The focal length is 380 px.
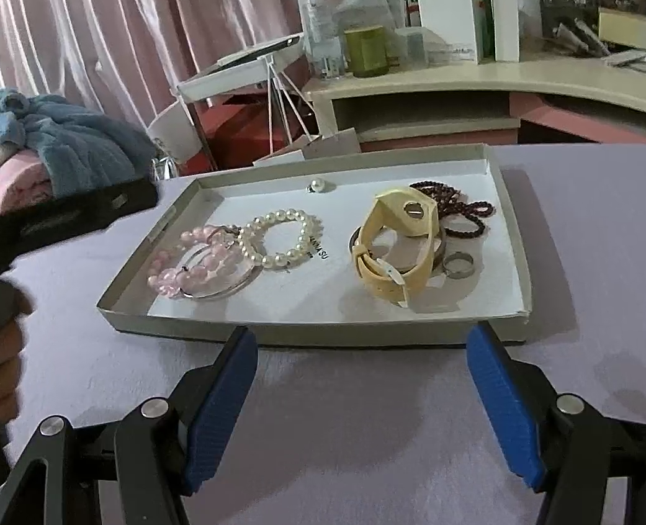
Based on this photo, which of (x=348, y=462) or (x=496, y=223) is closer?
(x=348, y=462)

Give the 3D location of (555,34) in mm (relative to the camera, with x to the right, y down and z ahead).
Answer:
(509, -505, 626)

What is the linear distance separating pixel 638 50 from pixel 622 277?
0.735m

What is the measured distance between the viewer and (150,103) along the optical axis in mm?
1083

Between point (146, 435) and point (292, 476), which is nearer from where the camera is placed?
point (146, 435)

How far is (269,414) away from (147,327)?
0.390 feet

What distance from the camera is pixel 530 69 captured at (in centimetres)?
55.9

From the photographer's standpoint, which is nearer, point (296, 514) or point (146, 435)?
point (146, 435)

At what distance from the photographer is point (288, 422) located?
190mm

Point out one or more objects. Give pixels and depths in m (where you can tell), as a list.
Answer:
- cluttered curved desk [550,77]: 0.515 m
- pearl bracelet [280,237]
- small pearl stud [318,185]: 0.354 m
- dark red bead string [456,203]
- shallow grey tray [509,226]: 0.233 m
- yellow watch [401,244]: 0.272 m

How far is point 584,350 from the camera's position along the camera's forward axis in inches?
6.62

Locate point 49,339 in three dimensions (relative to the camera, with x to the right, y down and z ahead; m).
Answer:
(-0.267, 0.079, 0.297)

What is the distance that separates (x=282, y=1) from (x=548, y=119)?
29.50 inches

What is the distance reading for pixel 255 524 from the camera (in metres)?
0.150

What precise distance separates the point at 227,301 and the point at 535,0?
2.915 ft

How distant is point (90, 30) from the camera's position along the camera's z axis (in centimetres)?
92.8

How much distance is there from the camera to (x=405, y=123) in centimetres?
68.0

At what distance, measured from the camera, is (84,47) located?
3.284 ft
